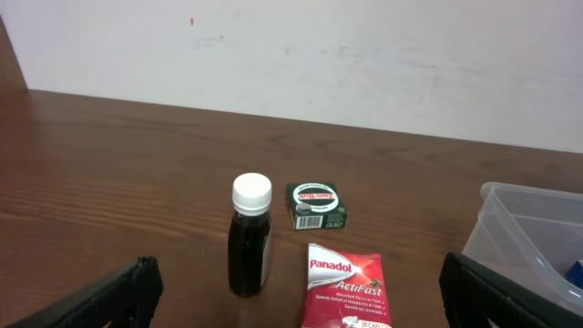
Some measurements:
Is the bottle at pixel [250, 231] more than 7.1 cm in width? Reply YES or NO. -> NO
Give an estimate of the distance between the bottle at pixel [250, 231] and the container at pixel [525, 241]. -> Approximately 21.3 cm
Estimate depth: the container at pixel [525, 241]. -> Approximately 22.6 cm
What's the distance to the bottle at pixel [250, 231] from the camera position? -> Approximately 22.9 cm
